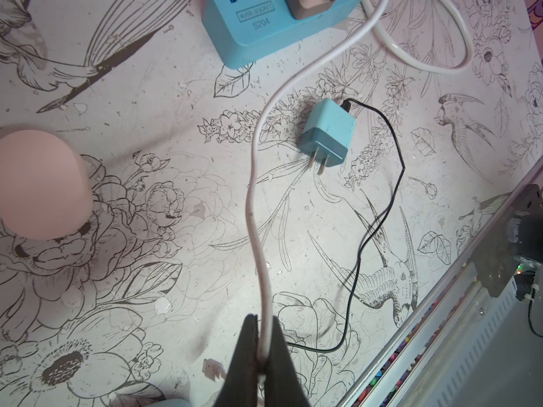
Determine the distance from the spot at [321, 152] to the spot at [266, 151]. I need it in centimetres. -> 5.0 centimetres
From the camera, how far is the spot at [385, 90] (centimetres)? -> 27.2 centimetres
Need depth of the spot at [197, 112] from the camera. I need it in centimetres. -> 18.4 centimetres
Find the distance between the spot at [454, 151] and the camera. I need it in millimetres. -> 324 millimetres
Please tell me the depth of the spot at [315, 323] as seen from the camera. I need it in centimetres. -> 22.7 centimetres
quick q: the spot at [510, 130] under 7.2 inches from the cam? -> nope
